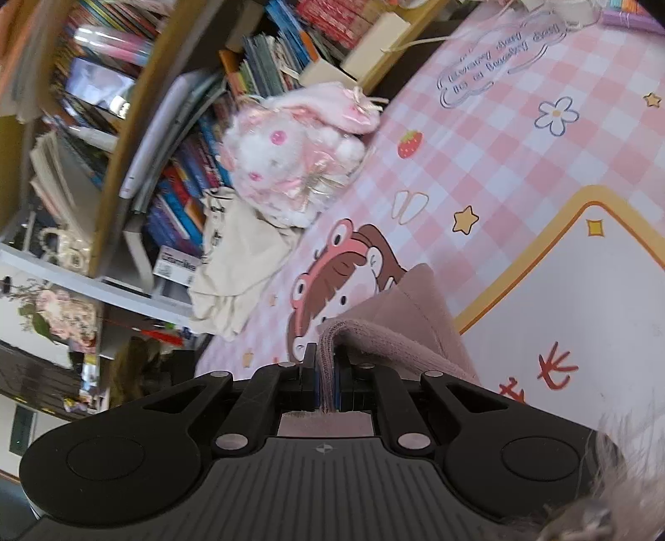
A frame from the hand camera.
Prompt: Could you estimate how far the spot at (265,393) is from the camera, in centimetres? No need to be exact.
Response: That's 8 centimetres.

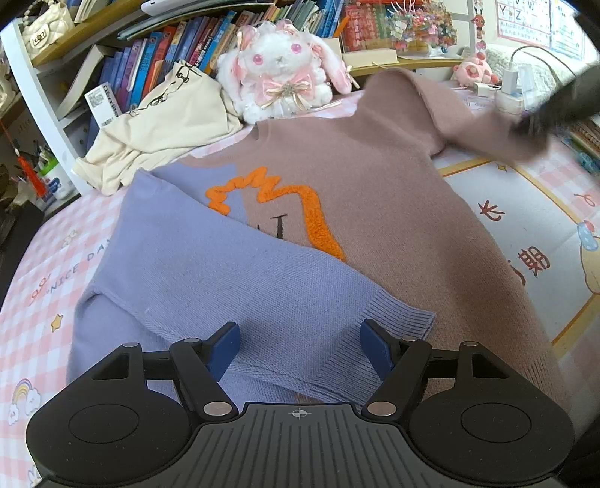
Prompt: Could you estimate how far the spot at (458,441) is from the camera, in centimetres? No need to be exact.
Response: That's 4 centimetres.

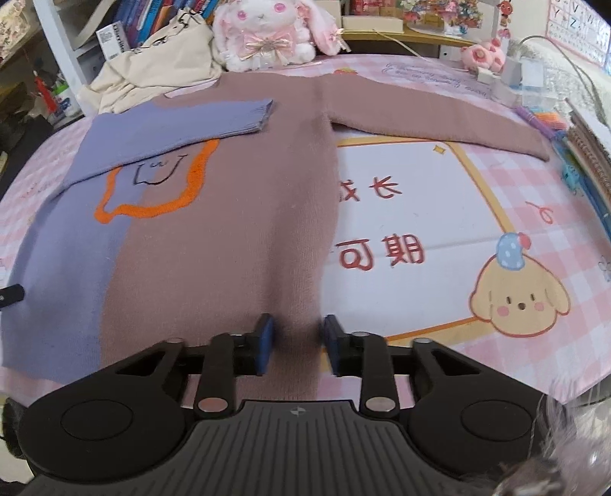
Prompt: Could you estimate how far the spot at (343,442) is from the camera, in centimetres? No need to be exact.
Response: That's 5 centimetres.

